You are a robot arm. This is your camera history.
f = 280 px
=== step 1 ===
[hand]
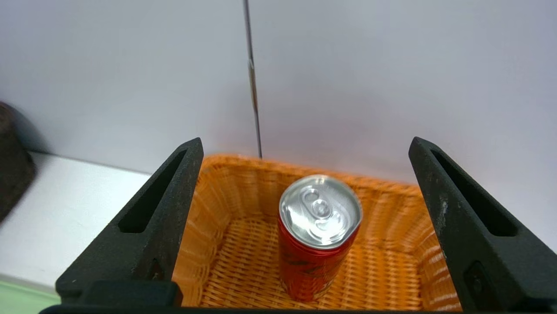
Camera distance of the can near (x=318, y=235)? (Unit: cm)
It's roughly 18.8 centimetres from the lens.

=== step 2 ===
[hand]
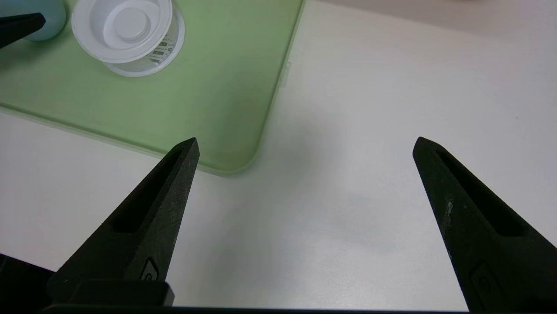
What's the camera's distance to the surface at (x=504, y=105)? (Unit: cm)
30.0 centimetres, roughly.

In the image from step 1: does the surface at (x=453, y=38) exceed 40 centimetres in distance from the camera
No

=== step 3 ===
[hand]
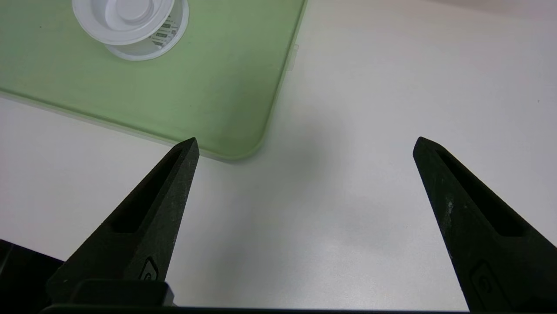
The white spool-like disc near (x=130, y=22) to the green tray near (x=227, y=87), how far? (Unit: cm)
Approximately 12.1 centimetres.

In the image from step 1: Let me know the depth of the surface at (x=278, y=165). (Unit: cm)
Estimated at 31.3 centimetres.

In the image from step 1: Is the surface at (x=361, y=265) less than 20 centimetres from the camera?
No

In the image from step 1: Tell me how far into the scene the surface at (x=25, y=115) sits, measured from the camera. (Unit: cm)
Somewhere near 36.3 centimetres.

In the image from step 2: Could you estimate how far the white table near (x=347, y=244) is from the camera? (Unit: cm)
About 28.0 centimetres from the camera.

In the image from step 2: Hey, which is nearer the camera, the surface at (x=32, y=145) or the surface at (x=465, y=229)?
The surface at (x=465, y=229) is in front.

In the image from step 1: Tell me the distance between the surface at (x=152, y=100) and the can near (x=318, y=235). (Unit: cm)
~22.2 centimetres

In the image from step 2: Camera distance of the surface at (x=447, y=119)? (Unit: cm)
That's 29.9 centimetres.

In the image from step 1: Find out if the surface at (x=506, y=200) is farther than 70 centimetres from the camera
No

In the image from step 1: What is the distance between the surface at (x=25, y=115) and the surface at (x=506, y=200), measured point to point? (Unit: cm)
The distance is about 58.2 centimetres.

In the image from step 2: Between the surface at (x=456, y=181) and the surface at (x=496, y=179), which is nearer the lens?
The surface at (x=456, y=181) is closest.

